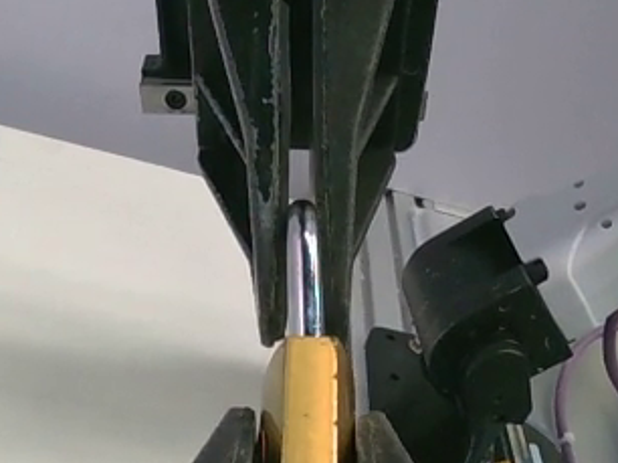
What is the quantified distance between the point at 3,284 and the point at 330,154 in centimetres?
38.8

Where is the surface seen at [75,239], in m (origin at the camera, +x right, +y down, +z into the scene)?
(-0.162, 0.007, 0.552)

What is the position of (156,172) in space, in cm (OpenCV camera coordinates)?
(-12.4, -4.6, 65.4)

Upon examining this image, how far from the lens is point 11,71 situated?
2.222 ft

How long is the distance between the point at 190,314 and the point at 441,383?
19.3 cm

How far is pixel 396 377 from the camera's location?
51.4 centimetres

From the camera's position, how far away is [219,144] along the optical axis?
0.214m

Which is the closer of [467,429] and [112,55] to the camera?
[467,429]

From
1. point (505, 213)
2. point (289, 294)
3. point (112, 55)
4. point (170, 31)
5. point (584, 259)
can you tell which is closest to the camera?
point (289, 294)

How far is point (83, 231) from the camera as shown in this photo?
1.840 ft

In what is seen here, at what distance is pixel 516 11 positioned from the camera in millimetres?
655

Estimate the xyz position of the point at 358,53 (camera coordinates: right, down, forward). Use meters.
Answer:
(0.010, -0.036, 0.166)

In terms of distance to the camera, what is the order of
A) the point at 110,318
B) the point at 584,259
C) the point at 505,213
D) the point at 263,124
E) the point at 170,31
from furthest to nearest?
the point at 110,318 → the point at 505,213 → the point at 584,259 → the point at 170,31 → the point at 263,124

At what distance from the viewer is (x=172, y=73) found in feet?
0.730

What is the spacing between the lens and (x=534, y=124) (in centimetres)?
70.9

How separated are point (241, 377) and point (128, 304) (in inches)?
3.54

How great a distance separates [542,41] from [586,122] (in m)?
0.089

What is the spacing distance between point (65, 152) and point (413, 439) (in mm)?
368

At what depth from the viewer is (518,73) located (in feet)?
2.244

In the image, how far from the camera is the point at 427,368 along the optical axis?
0.402 metres

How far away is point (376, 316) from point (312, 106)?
416 millimetres

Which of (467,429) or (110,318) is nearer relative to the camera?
(467,429)

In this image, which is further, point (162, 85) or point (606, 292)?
point (606, 292)
